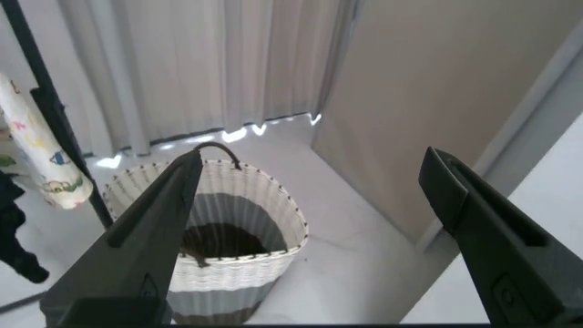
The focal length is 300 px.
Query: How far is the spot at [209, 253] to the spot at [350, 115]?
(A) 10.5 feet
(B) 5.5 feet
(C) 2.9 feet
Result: C
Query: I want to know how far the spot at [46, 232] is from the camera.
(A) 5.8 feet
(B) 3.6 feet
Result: B
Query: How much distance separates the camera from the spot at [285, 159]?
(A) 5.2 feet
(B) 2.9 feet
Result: A
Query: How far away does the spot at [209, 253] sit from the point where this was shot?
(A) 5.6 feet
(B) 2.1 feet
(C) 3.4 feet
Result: C
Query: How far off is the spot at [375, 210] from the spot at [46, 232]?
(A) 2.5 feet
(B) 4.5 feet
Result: B
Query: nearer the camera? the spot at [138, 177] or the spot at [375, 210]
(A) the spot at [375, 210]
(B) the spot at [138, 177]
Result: B
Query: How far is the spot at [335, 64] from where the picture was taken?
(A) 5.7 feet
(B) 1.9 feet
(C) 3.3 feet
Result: A
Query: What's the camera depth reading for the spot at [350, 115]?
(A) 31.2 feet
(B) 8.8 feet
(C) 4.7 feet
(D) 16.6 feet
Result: C
